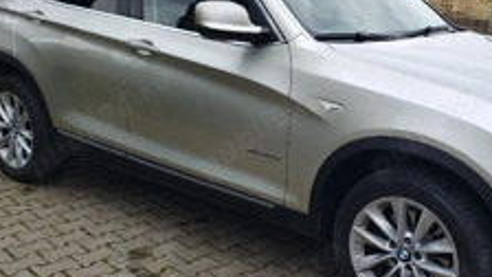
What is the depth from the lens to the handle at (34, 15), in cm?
360.8
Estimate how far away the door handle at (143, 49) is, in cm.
310.4
